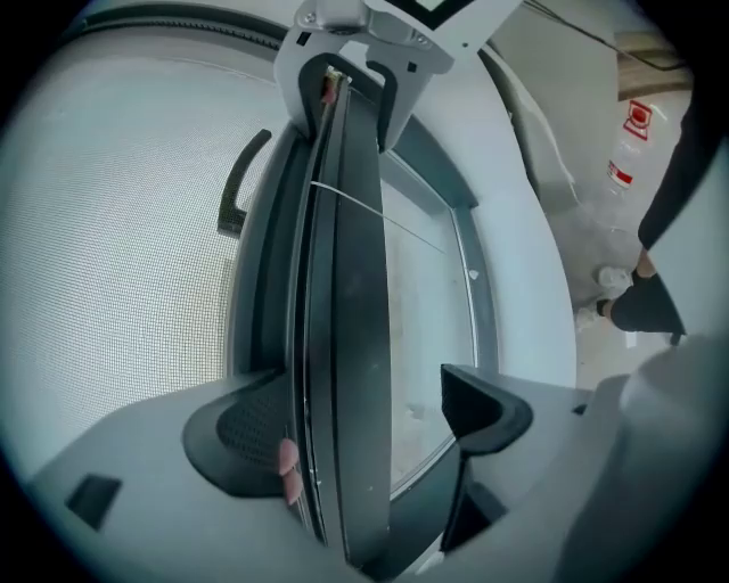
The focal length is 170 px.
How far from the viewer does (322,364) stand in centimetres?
9.9

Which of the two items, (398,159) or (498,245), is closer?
(398,159)

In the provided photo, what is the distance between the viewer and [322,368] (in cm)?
9.9

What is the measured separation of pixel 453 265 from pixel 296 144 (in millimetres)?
655

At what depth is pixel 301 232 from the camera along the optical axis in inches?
4.11

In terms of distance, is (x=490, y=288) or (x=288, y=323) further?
(x=490, y=288)

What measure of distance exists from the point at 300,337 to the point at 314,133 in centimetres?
16.9

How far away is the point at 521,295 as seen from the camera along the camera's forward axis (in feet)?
1.73

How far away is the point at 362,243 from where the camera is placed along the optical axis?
13.0 centimetres

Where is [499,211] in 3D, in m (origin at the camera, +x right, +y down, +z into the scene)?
(0.587, -0.343, 0.606)

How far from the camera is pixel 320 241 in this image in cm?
11.0

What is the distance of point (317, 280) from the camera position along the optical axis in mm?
105

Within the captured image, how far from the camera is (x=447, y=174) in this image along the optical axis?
1.758ft

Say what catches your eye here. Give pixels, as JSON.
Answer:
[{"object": "thin pull cord", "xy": [387, 219]}]

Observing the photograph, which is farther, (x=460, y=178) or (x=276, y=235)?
(x=460, y=178)

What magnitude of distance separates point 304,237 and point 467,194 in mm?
793

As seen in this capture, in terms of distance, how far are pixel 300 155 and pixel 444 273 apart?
1.861ft

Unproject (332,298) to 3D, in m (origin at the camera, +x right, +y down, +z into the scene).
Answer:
(-0.022, 0.006, 0.110)
